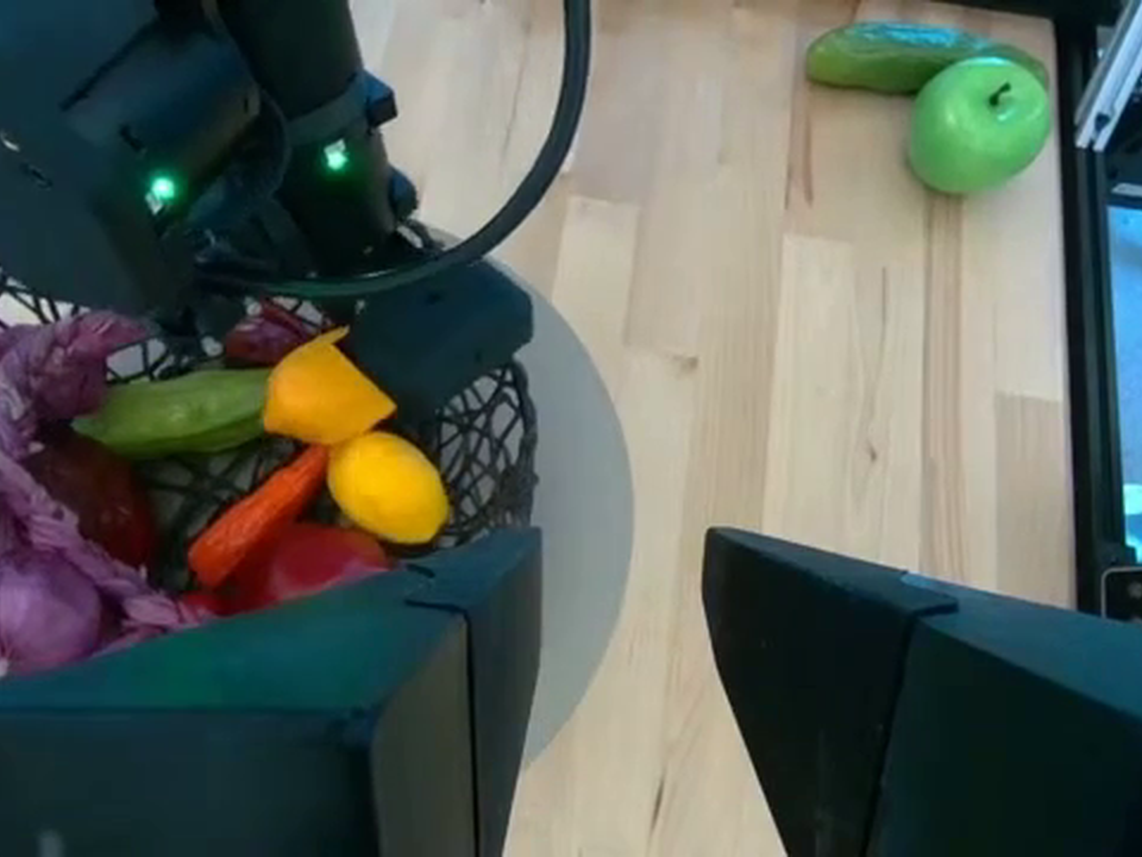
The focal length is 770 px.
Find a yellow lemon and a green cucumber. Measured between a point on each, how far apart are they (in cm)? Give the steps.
Yellow lemon: pixel (386, 484), depth ≈ 38.6 cm
Green cucumber: pixel (182, 413), depth ≈ 39.9 cm
Offset in the image plane ≈ 11.6 cm
Depth offset = 39.9 - 38.6 = 1.3 cm
Total distance = √(offset in the image plane² + depth offset²) = √(11.6² + 1.3²) = 11.7 cm
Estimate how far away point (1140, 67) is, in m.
0.487
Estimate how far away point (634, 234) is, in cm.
49.0
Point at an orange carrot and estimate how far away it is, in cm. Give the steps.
Position in the image: (253, 522)
Edge pixels: (194, 572), (326, 456)
Size in pixels = √((326 - 194)² + (572 - 456)²) = 176 px
Actual size ≈ 8.6 cm
Distance from the camera = focal length · actual size / size in pixels = 770 · 8.6 / 176 = 37.6 cm
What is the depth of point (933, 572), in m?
0.439
